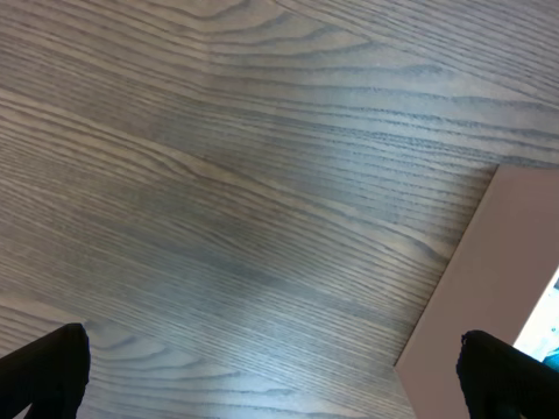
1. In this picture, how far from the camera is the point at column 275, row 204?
29.5 cm
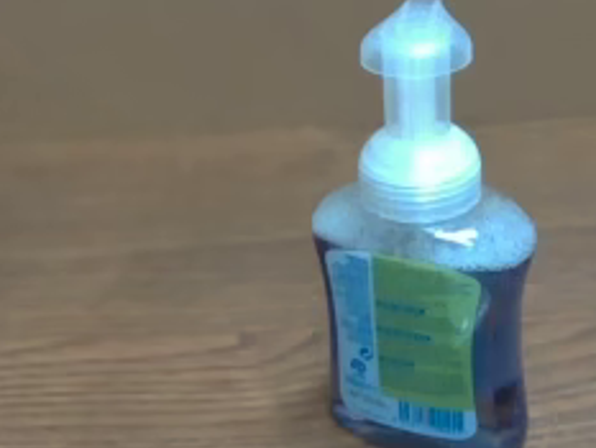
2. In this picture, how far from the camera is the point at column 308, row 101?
61.3 cm
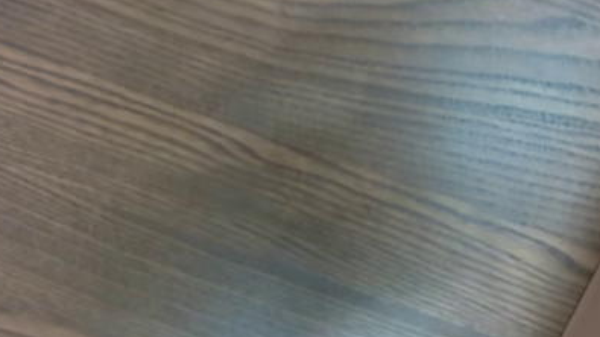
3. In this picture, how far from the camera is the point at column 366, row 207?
29.2 cm
